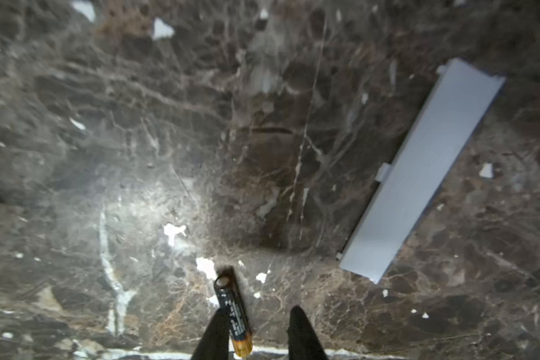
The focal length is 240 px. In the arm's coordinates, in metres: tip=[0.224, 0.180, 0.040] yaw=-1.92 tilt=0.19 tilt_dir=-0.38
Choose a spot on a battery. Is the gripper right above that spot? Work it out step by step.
Battery: pixel (225, 287)
Going straight down, the gripper lands at: (258, 271)
Offset right in the picture ≈ -0.016 m
Offset up in the picture ≈ -0.005 m
Picture right, in the arm's axes = (cos(yaw), sin(yaw)) = (cos(-1.92), sin(-1.92)) = (-0.342, -0.940)
Picture up, in the arm's axes = (-sin(yaw), cos(yaw)) = (0.940, -0.342)
Move = offset right × picture right + offset up × picture up = -0.016 × (-0.342, -0.940) + (-0.005) × (0.940, -0.342) = (0.001, 0.017) m
Target = tip + move = (0.224, 0.180) + (0.001, 0.017) = (0.225, 0.197) m
Length of the move = √(0.001² + 0.017²) = 0.017 m
Lined up (within 0.02 m)? 0.017 < 0.02, so yes
